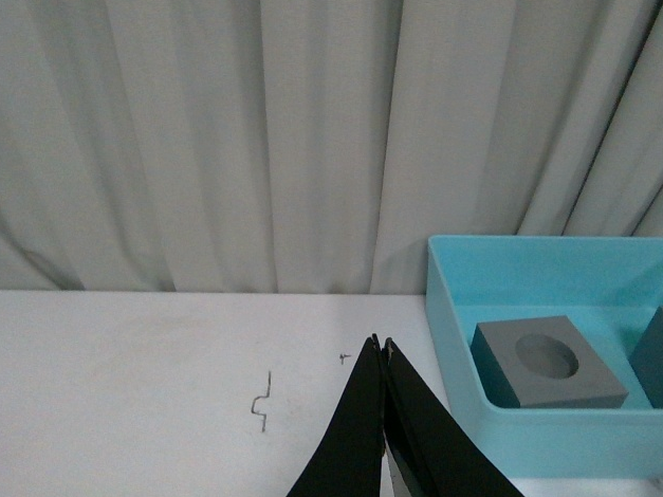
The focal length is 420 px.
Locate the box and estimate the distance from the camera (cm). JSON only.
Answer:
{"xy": [460, 343], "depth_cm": 35.7}

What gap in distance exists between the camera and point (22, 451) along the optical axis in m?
0.371

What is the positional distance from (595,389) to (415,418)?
0.324 meters

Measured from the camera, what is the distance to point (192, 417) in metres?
0.400

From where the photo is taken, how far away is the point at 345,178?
446 millimetres

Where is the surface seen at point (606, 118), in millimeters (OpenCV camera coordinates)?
(275, -130, 419)

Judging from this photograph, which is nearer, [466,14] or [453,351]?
[466,14]

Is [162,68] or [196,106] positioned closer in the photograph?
[162,68]

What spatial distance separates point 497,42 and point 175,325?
0.449 m

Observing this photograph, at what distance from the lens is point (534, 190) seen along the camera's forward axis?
0.459 m

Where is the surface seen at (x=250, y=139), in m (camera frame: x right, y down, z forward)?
(-0.082, -0.110, 0.426)

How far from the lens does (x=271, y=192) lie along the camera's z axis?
454mm

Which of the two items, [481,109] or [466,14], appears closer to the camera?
[466,14]

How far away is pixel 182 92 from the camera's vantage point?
1.264 ft

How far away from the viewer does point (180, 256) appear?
0.511 meters

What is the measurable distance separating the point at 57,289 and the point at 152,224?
0.622 ft

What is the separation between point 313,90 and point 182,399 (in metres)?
0.325

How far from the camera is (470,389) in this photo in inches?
13.10
